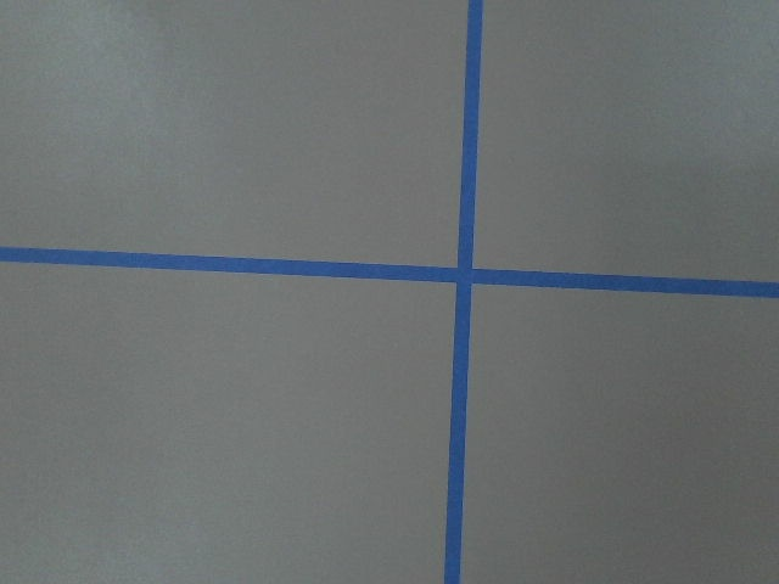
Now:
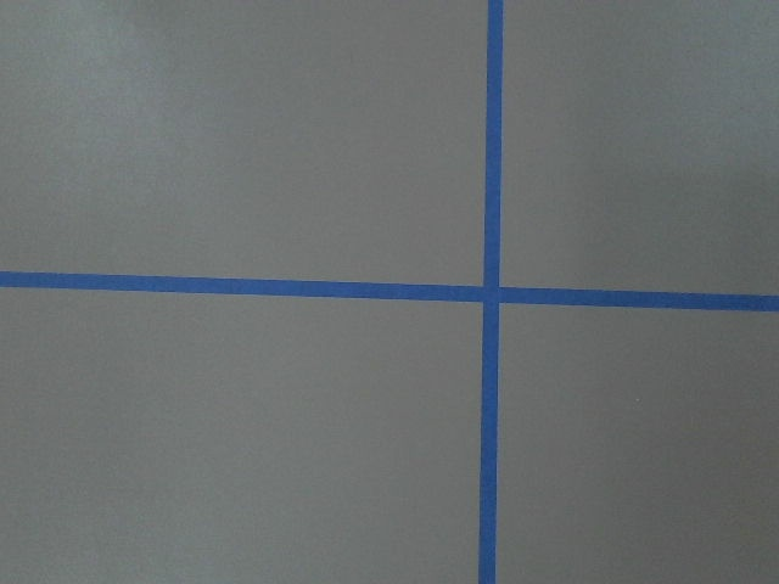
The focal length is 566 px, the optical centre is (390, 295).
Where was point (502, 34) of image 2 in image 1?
[480, 28]
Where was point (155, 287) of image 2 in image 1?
[146, 263]
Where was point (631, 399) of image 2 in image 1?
[594, 377]
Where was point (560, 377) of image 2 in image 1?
[527, 355]
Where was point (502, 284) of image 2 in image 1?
[474, 265]
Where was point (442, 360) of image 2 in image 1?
[417, 337]
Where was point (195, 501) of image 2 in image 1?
[181, 465]
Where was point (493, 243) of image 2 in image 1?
[467, 227]
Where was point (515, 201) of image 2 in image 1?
[489, 187]
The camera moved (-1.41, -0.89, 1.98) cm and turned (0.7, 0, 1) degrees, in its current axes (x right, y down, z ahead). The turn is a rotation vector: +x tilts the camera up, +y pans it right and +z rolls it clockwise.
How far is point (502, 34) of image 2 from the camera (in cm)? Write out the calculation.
Match in image 1: (480, 28)
Lens distortion: small
With the camera's turn undone = (480, 28) rotated by (-0.7, 0, -1) degrees = (475, 35)
Shift in x = 475 − 502 = -27 px
Pixels from centre = 475 − 390 = 85 px
Depth = (focal length × move right − pixels from centre × move ahead) ÷ shift = (566 × (-1.41) − 85 × 1.98) ÷ (-27) = (-798.06 − 168.3) ÷ (-27) = -966.36 ÷ (-27) = 35.8 cm
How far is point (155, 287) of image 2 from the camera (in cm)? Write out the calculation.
Match in image 1: (146, 263)
Lens distortion: small
With the camera's turn undone = (146, 263) rotated by (-0.7, 0, -1) degrees = (146, 274)
Shift in y = 274 − 287 = -13 px
Pixels from centre = 274 − 295 = -21 px
Depth = (focal length × move down − pixels from centre × move ahead) ÷ shift = (566 × (-0.89) − (-21) × 1.98) ÷ (-13) = (-503.74 − (-41.58)) ÷ (-13) = -462.16 ÷ (-13) = 35.6 cm
